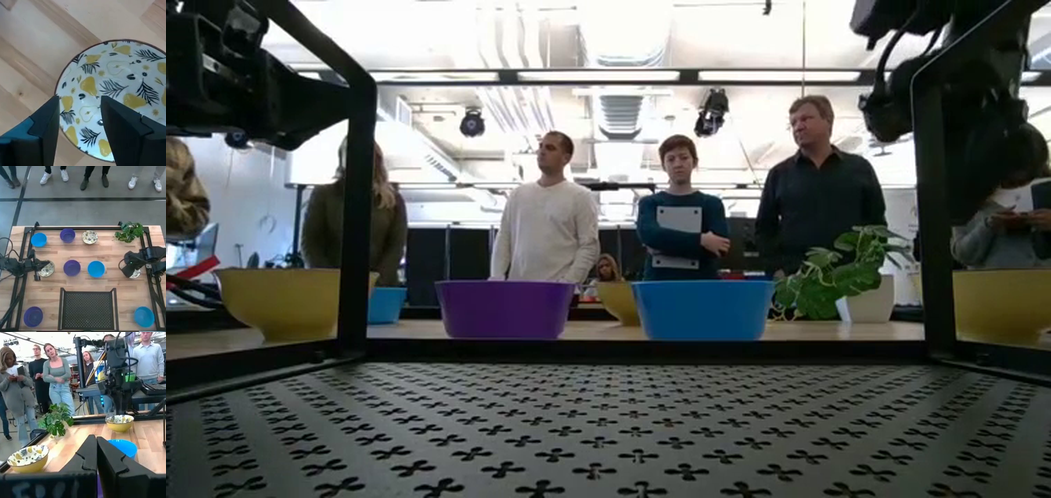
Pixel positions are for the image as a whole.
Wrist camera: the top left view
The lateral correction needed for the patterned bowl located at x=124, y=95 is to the right.
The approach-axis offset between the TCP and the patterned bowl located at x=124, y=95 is 3 in.
